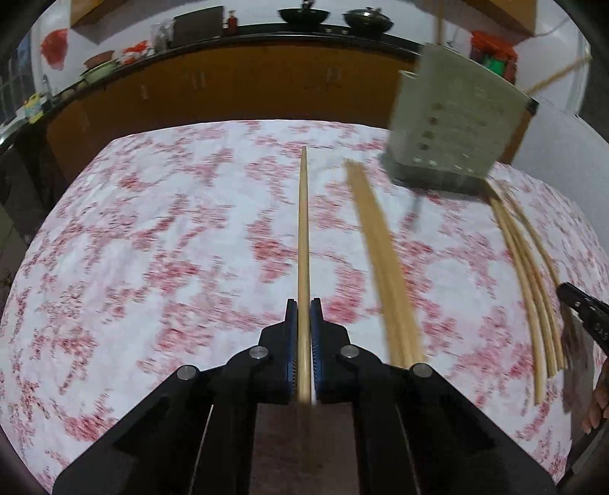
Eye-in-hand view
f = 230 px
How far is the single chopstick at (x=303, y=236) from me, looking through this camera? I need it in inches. about 6.4in
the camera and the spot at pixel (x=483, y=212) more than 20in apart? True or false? false
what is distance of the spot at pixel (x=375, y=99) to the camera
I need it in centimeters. about 112.6cm
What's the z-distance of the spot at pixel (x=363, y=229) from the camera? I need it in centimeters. about 17.6cm
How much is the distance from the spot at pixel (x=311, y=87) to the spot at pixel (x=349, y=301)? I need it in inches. about 52.3in
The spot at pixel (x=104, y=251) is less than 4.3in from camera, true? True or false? false
